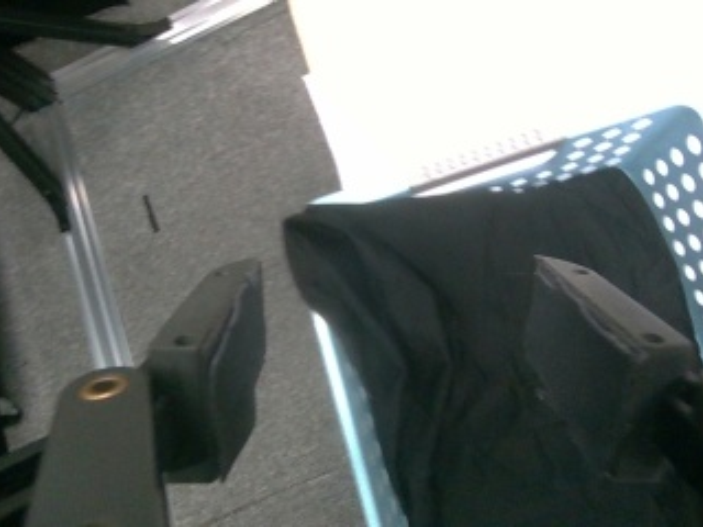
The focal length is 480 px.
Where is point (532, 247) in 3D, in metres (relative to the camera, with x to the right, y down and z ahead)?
(0.107, -0.010, 0.281)

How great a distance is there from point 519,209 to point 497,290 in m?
0.051

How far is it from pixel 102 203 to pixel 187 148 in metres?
0.248

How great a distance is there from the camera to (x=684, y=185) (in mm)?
249

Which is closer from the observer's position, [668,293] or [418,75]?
[668,293]

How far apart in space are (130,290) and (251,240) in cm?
31.0

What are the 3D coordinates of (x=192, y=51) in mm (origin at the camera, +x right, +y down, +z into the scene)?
(-389, -517, 1157)

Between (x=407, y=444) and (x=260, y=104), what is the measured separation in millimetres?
1004

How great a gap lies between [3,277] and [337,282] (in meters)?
1.235

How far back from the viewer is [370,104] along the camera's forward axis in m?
0.343

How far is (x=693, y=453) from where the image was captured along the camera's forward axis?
0.064 meters

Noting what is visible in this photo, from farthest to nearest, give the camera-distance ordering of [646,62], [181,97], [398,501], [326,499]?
[181,97]
[326,499]
[646,62]
[398,501]

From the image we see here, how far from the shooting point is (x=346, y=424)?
233mm

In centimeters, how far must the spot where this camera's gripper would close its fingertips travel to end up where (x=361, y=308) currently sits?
13.4

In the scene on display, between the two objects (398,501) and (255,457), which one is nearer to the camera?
(398,501)

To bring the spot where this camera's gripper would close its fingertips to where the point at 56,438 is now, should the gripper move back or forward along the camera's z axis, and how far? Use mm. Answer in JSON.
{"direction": "back", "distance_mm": 57}

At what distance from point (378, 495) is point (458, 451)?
0.054 m

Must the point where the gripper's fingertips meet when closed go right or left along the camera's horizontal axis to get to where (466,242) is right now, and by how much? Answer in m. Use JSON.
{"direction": "right", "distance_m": 0.056}

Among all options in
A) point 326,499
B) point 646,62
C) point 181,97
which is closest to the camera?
point 646,62

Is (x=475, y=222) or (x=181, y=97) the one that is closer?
(x=475, y=222)

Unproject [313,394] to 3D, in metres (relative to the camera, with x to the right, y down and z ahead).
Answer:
(-0.080, 0.273, 0.996)

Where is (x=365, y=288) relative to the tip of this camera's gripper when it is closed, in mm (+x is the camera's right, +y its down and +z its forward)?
(-2, 6, 138)

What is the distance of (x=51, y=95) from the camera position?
3.897 feet

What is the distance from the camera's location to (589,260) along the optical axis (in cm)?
28.0

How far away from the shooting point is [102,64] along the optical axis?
1193 mm

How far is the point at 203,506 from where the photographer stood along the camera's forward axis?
1.003 meters

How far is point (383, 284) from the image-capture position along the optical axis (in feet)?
0.832
